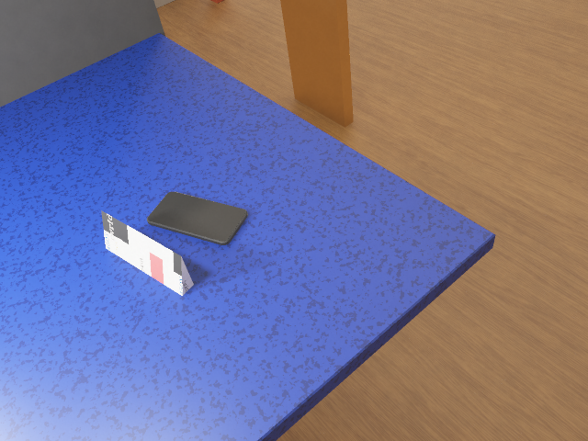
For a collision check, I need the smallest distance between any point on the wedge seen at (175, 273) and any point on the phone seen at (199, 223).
Around 44 millimeters.

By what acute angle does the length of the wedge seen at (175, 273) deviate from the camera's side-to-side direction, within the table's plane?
Around 37°.

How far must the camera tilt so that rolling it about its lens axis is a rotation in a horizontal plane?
Around 44°.

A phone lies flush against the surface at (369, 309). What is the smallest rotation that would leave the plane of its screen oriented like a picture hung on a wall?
Around 90°.

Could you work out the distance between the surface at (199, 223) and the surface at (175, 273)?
Around 106 millimeters.

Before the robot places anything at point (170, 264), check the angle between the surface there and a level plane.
Around 70°.

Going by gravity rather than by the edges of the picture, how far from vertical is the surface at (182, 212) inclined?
Around 90°.

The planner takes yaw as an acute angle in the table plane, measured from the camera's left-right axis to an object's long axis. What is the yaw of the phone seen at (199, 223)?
Around 25°.

